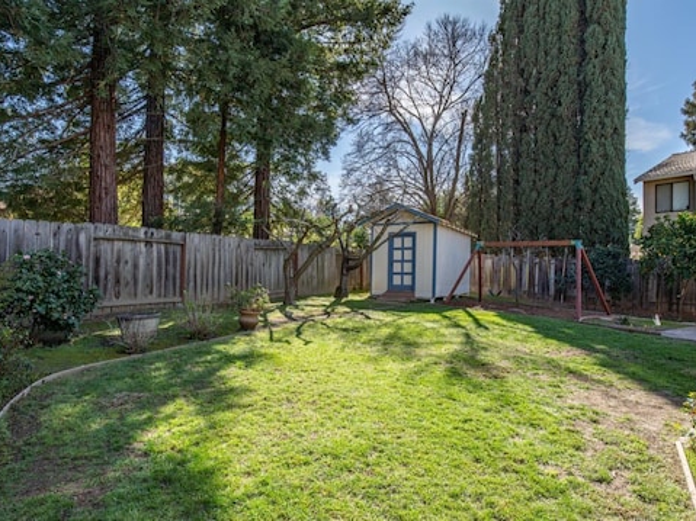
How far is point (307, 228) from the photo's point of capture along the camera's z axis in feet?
35.8

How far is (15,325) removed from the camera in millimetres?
4454

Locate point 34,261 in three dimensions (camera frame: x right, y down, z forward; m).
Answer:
(-3.89, 0.02, 5.51)

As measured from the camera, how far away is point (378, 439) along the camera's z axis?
303 cm

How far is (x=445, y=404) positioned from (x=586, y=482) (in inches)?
52.5

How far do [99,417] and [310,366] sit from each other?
212cm

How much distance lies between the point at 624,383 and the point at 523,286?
28.5 ft

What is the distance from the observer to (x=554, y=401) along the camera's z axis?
3828 millimetres

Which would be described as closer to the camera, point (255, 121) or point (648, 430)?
point (648, 430)

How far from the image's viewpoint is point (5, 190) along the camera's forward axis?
8916mm

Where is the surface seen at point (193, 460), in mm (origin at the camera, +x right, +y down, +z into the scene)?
(-961, 1259, 2746)

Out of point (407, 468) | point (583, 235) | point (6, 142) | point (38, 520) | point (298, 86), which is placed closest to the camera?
point (38, 520)

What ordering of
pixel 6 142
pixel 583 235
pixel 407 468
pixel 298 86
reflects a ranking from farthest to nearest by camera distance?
1. pixel 583 235
2. pixel 298 86
3. pixel 6 142
4. pixel 407 468

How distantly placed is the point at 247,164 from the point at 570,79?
11271 mm

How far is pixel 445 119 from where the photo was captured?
2093 cm

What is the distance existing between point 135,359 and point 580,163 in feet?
47.4

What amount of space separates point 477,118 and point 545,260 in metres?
8.94

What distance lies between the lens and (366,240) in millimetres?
17155

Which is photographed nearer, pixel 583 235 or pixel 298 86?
pixel 298 86

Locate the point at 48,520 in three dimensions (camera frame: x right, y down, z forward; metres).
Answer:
(-1.47, 1.28, 2.18)

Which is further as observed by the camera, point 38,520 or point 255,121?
point 255,121

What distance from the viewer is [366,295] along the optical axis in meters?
14.0

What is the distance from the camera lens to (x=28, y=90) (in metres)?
8.44
